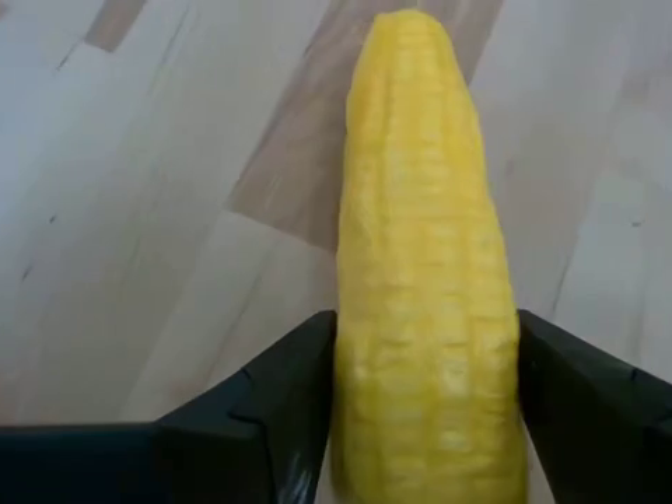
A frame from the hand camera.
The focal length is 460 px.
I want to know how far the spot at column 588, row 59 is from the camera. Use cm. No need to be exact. 13 cm.
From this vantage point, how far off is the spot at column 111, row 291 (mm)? 110 mm.
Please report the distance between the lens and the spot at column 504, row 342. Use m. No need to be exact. 0.08 m.
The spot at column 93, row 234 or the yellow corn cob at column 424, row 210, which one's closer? The yellow corn cob at column 424, row 210.
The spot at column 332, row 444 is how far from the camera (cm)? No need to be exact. 9 cm.
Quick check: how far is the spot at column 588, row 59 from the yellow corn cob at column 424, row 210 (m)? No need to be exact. 0.09 m.
